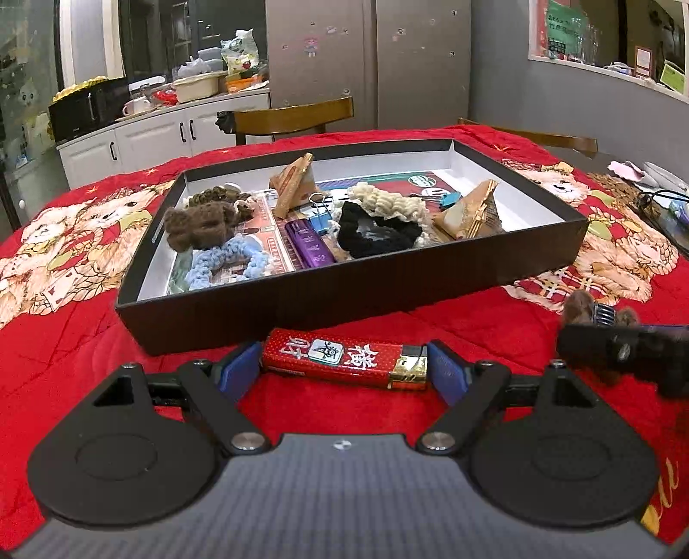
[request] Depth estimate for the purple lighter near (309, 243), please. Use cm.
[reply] Somewhere near 21.8 centimetres.
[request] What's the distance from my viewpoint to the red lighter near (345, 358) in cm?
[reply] Around 14.6 centimetres.
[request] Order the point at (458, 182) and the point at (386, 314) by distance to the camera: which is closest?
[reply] The point at (386, 314), by the look of it.
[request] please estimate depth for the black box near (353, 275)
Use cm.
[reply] Approximately 16.2 centimetres.
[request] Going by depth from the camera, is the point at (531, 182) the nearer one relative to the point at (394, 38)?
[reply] Yes
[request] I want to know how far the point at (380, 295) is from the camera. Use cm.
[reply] About 17.6 centimetres from the camera.
